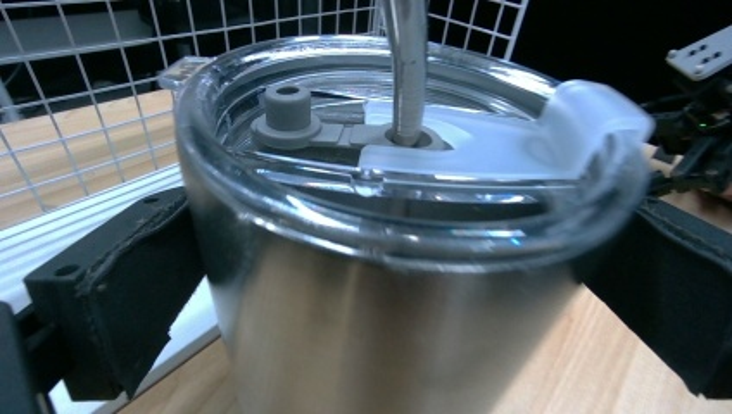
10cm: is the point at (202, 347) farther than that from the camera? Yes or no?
yes
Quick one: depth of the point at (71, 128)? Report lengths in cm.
I'd say 33.5cm.
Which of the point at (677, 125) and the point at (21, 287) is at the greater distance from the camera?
the point at (677, 125)
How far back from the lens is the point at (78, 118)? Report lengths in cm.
Close to 34.9cm.
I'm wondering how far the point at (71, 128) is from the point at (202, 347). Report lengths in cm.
Around 27.1cm, point to point.
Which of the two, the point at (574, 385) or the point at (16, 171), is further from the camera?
the point at (16, 171)
